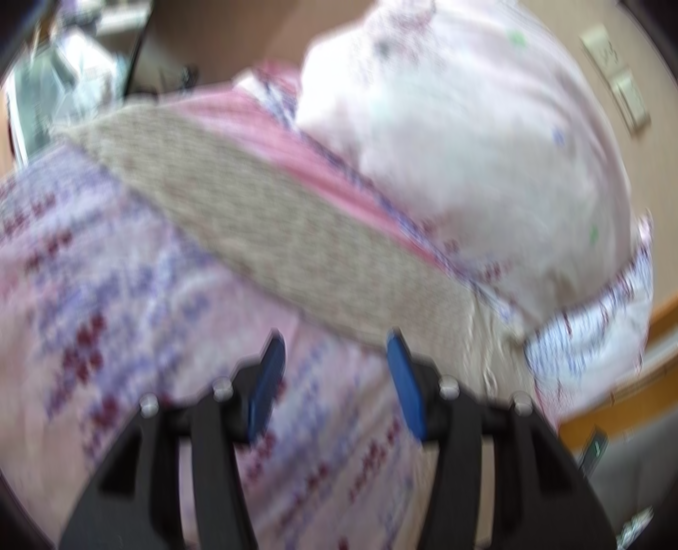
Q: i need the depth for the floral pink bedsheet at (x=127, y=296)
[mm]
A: 103 mm
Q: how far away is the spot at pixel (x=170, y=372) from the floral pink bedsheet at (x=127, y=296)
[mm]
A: 46 mm
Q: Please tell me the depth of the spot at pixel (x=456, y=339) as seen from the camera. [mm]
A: 260 mm
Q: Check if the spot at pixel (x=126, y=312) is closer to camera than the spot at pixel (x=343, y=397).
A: Yes
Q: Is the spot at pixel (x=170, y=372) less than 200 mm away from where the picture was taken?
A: Yes
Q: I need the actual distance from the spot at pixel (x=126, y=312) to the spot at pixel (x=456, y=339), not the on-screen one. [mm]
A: 292 mm
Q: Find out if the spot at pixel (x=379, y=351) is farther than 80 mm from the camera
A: Yes
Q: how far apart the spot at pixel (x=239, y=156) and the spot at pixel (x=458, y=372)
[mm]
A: 285 mm
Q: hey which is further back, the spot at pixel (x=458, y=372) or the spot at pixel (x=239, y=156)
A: The spot at pixel (x=458, y=372)
